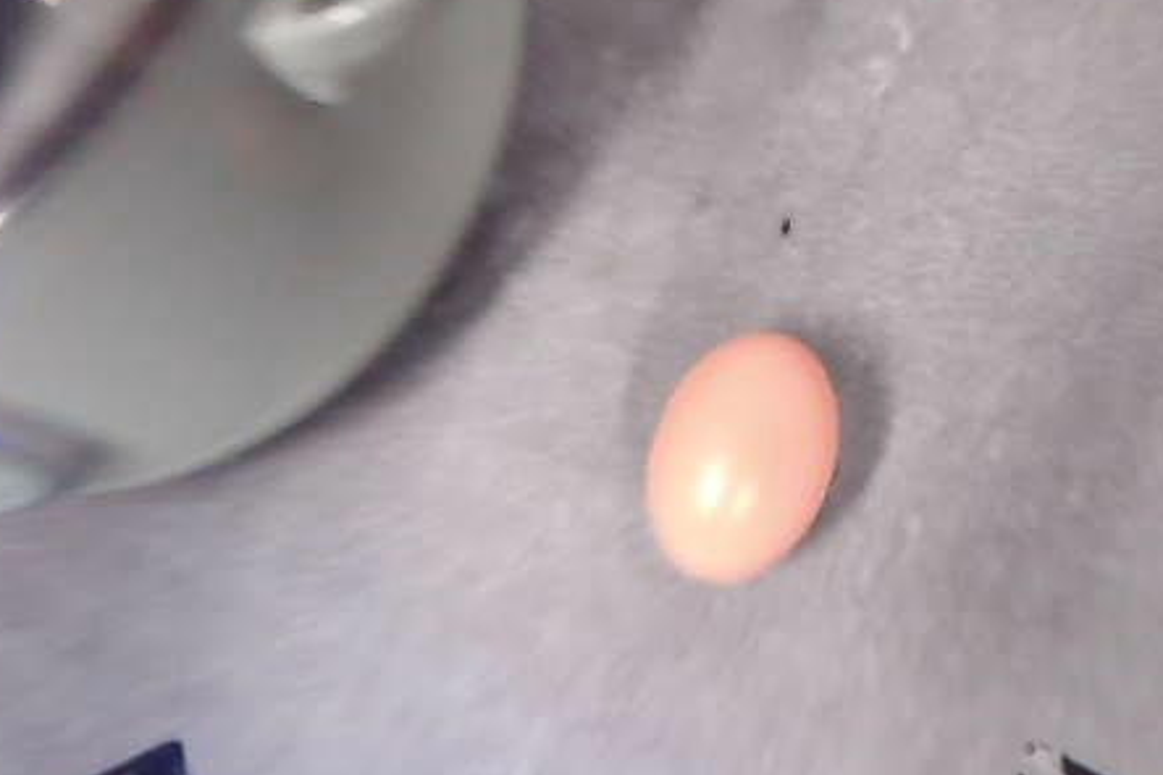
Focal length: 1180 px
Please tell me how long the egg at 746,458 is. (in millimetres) About 61 millimetres.
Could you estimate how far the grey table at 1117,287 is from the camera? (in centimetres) About 28.8 centimetres.
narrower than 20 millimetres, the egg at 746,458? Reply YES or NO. NO.
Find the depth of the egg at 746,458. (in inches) About 10.6 inches.
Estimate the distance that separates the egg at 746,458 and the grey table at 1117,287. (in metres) About 0.103 metres.
